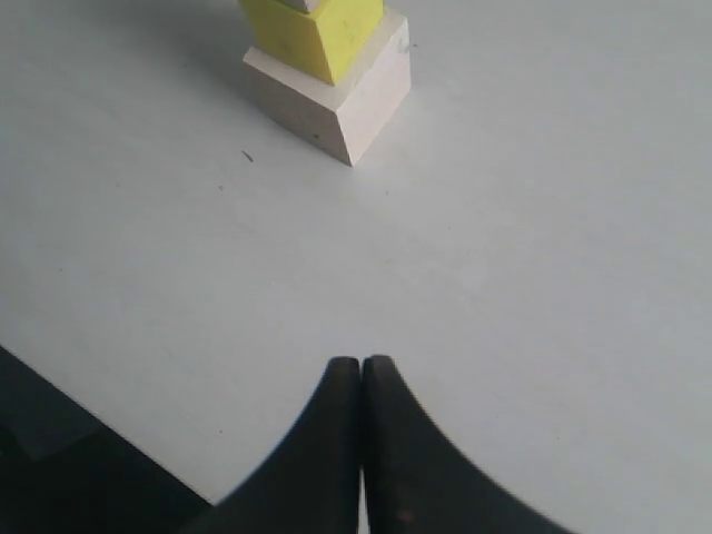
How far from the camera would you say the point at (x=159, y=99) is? Estimated at 46 centimetres.
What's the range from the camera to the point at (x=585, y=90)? The depth is 41 centimetres.
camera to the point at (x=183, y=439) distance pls Around 37 centimetres.
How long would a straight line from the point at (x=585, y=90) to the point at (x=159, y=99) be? 34 centimetres
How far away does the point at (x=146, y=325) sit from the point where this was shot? Depth: 40 centimetres.
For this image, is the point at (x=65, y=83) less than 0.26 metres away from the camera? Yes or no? No
